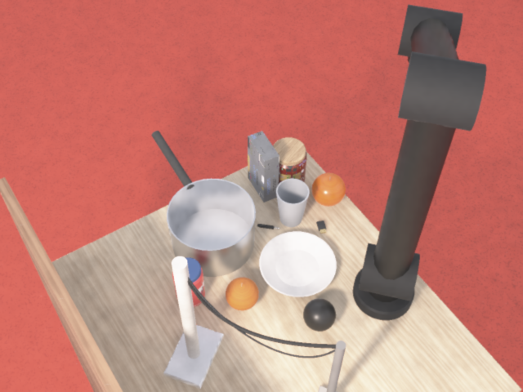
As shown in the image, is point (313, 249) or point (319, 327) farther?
point (313, 249)

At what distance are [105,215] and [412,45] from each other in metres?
1.782

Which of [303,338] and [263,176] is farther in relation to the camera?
[263,176]

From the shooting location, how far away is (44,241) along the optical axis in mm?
2748

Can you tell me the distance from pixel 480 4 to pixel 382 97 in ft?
2.939

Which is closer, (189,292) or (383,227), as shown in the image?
(189,292)

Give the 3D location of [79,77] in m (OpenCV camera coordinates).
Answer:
(-0.850, -0.552, 3.305)

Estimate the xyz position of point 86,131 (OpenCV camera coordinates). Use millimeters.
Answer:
(-768, -281, 3099)

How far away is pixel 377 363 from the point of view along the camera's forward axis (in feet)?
4.901

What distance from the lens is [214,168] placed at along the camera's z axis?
2976mm

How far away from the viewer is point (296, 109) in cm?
318.9

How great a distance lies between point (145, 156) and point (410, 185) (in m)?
1.955

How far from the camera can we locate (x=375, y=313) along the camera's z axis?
1.535 m

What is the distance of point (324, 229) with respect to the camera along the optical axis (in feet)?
5.560

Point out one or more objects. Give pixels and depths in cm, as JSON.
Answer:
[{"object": "jar", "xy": [291, 158], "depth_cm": 168.3}, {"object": "box", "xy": [262, 166], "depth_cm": 164.9}]

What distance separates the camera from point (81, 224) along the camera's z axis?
2796 millimetres

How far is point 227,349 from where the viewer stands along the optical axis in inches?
59.48

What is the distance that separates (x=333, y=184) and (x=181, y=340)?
0.516 m
